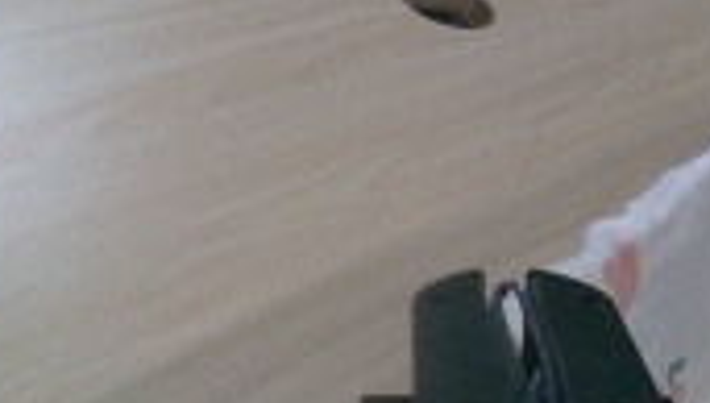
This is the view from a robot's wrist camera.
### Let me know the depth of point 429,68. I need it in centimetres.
40.5 centimetres from the camera.

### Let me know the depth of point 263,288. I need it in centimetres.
28.2 centimetres from the camera.

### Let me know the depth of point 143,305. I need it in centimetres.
26.6 centimetres from the camera.

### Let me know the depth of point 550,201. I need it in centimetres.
34.9 centimetres from the camera.

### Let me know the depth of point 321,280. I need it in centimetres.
29.0 centimetres from the camera.

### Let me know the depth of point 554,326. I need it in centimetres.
9.4 centimetres from the camera.

